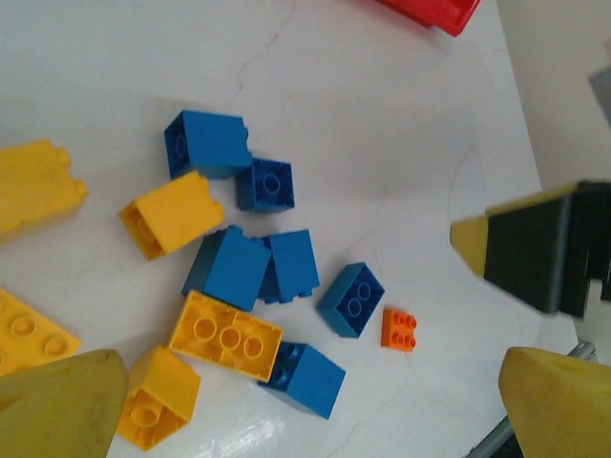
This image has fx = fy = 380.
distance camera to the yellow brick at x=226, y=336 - 21.5 centimetres.
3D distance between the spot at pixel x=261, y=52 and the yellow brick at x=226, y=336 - 21.2 centimetres.
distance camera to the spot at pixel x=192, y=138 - 20.5 centimetres.
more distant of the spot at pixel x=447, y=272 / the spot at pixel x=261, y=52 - The spot at pixel x=447, y=272.
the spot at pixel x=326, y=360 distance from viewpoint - 23.7 centimetres.
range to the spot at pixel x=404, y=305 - 34.2 centimetres.
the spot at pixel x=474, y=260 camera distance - 20.4 centimetres.
